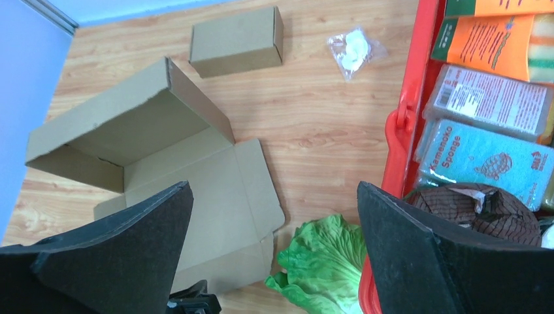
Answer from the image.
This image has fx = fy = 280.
Moving the small cardboard box near (145, 139) which way, right or left, would make it less off-centre in the picture?
right
Hit the small cardboard box near (145, 139) sideways toward the farthest side edge of the frame. Which way is that, right or left?
right
